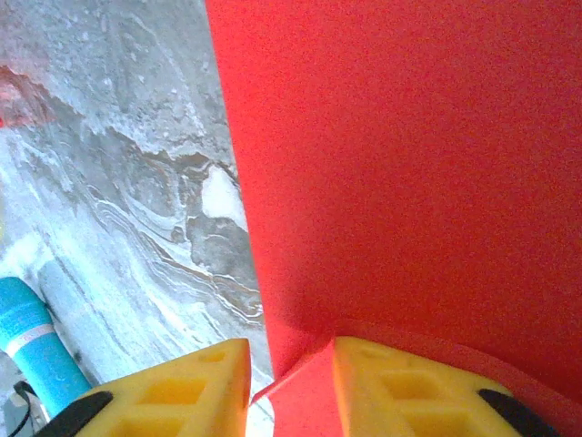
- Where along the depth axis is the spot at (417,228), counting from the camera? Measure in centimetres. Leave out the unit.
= 6.7
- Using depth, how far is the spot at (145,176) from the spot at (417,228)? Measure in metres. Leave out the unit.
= 0.102
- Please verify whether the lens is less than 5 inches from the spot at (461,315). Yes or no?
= Yes.
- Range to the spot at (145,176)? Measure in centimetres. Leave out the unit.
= 13.1
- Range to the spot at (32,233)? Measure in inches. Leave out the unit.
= 11.0
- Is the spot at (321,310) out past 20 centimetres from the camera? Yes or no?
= No.
